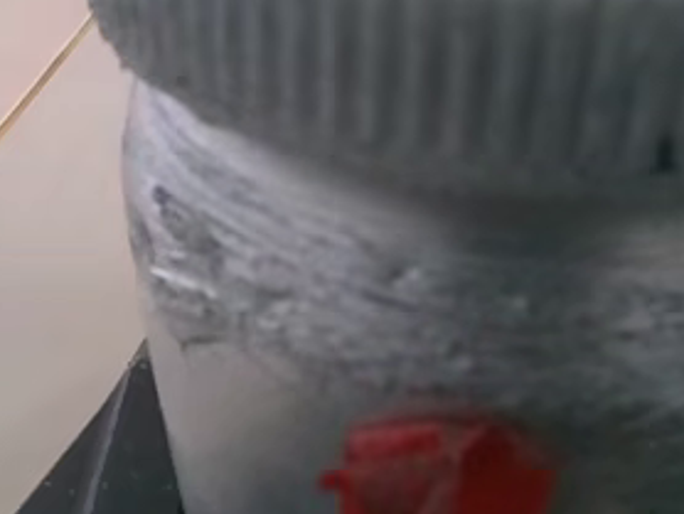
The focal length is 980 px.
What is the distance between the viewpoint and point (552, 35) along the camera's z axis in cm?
4.7

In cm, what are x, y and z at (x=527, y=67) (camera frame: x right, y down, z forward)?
(0.9, -0.9, 4.8)

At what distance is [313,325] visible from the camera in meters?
0.06

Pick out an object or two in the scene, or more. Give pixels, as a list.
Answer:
- jar [532,347]

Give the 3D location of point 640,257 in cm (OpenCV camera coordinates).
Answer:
(1.7, 0.0, 5.4)

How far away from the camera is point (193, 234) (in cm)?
5.6

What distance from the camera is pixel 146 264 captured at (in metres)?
0.06

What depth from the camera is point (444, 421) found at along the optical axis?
0.06 meters

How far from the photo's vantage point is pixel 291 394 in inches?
2.19

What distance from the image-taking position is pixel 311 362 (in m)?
0.06

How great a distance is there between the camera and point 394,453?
0.179ft
